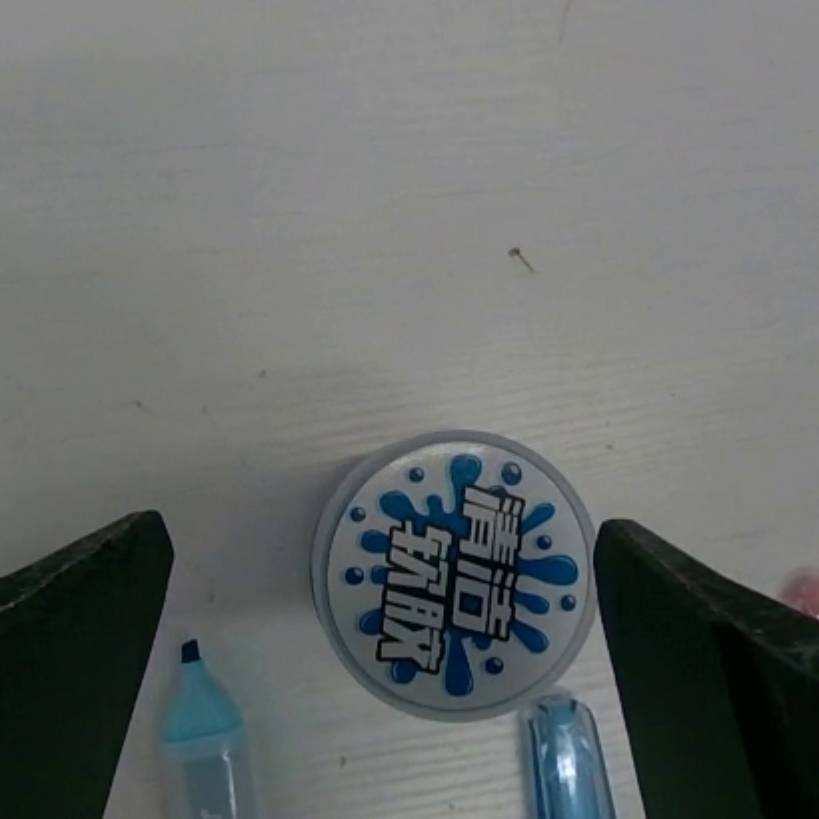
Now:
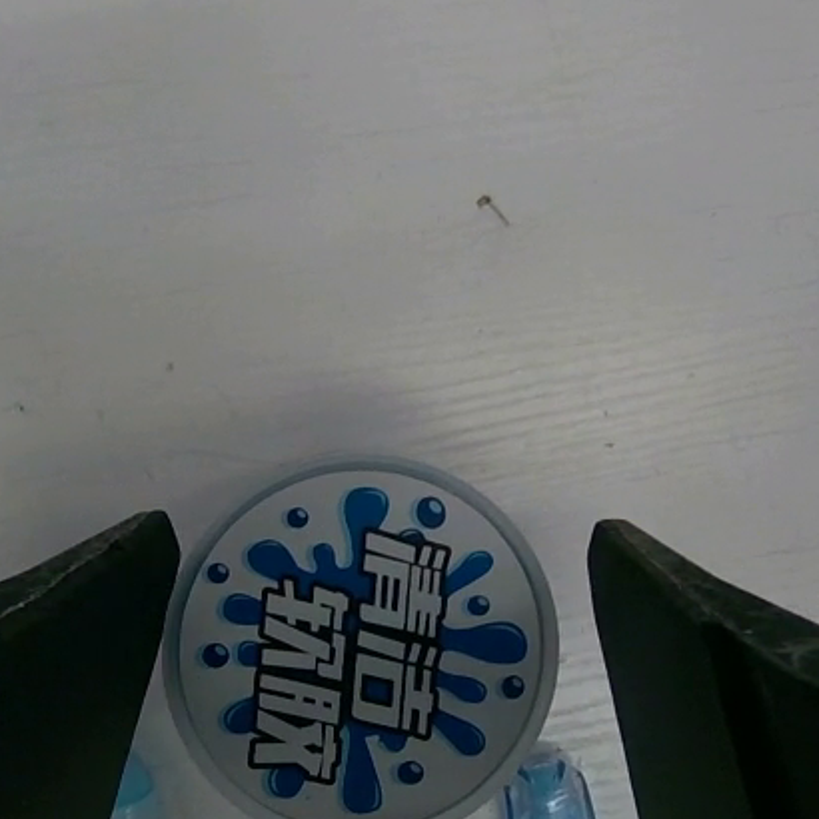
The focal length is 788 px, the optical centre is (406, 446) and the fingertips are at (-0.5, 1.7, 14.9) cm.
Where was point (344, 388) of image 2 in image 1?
[404, 394]
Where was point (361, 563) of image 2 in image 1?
[461, 509]
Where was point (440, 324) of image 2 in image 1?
[479, 347]
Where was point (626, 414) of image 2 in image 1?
[622, 423]
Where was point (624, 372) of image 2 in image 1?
[621, 390]
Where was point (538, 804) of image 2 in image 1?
[555, 732]
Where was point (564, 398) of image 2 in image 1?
[575, 409]
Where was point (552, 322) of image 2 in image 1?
[566, 349]
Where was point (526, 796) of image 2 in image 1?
[545, 726]
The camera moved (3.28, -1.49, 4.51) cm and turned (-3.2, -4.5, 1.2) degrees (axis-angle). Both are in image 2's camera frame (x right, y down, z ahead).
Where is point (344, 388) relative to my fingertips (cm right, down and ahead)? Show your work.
In image 1: (404, 394)
Lens distortion: small
Without the rotation = (404, 394) rotated by (3.2, 4.5, -1.2) degrees = (465, 349)
Shift in x = 465 - 344 = 121 px
Pixels from centre = 465 - 406 = 59 px
Depth = (focal length * move right - pixels from centre * move ahead) / shift = (788 * 3.28 - 59 * 4.51) / 121 = (2584.64 - 266.09) / 121 = 2318.55 / 121 = 19.2 cm
Right of the camera = (x - centre x) * depth / focal length = (344 - 406) * 19.2 / 788 = -1.5 cm
Down from the camera = (y - centre y) * depth / focal length = (388 - 446) * 19.2 / 788 = -1.4 cm
Offset = (right, down, depth) - fingertips = (-1.5, -1.4, 19.2) - (-0.5, 1.7, 14.9) = (-1.0, -3.1, 4.3) cm
Is that point where the fingertips would close? no
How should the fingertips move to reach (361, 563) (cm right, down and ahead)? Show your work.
In image 1: (461, 509)
Lens distortion: small
Without the rotation = (461, 509) rotated by (3.2, 4.5, -1.2) degrees = (524, 463)
Shift in x = 524 - 361 = 163 px
Pixels from centre = 524 - 406 = 118 px
Depth = (focal length * move right - pixels from centre * move ahead) / shift = (788 * 3.28 - 118 * 4.51) / 163 = (2584.64 - 532.18) / 163 = 2052.46 / 163 = 12.6 cm
Right of the camera = (x - centre x) * depth / focal length = (361 - 406) * 12.6 / 788 = -0.7 cm
Down from the camera = (y - centre y) * depth / focal length = (563 - 446) * 12.6 / 788 = 1.9 cm
Offset = (right, down, depth) - fingertips = (-0.7, 1.9, 12.6) - (-0.5, 1.7, 14.9) = (-0.2, 0.2, -2.3) cm
Is that point where the fingertips would close? maybe
